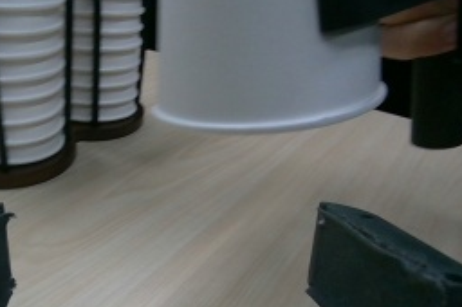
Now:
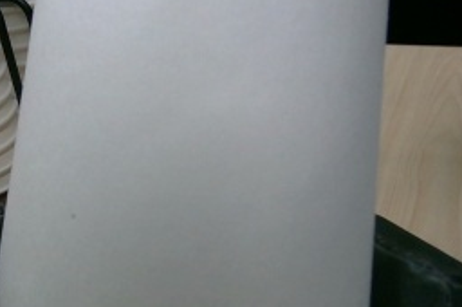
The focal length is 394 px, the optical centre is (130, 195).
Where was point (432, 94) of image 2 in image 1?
[447, 169]
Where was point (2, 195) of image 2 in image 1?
[31, 165]
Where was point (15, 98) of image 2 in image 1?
[63, 76]
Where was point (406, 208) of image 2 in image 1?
hidden
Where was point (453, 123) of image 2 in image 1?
out of view
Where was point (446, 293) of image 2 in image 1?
on the gripper
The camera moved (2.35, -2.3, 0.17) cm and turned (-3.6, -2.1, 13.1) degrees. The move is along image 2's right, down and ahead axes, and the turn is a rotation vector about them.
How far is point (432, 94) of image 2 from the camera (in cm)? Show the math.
Match in image 1: (447, 169)
Lens distortion: small
Without the rotation = (447, 169) rotated by (3.6, 2.1, -13.1) degrees = (458, 67)
Parallax in y = 67 − 94 = -27 px
Pixels from centre = 67 − 195 = -128 px
Depth = (focal length × move down − pixels from centre × move ahead) ÷ parallax = (394 × (-2.3) − (-128) × 0.17) ÷ (-27) = (-906.2 − (-21.76)) ÷ (-27) = -884.44 ÷ (-27) = 32.8 cm
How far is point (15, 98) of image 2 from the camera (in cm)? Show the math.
Match in image 1: (63, 76)
Lens distortion: small
Without the rotation = (63, 76) rotated by (3.6, 2.1, -13.1) degrees = (48, 67)
Parallax in x = 48 − 15 = 33 px
Pixels from centre = 48 − 130 = -82 px
Depth = (focal length × move right − pixels from centre × move ahead) ÷ parallax = (394 × 2.35 − (-82) × 0.17) ÷ 33 = (925.9 − (-13.94)) ÷ 33 = 939.84 ÷ 33 = 28.5 cm
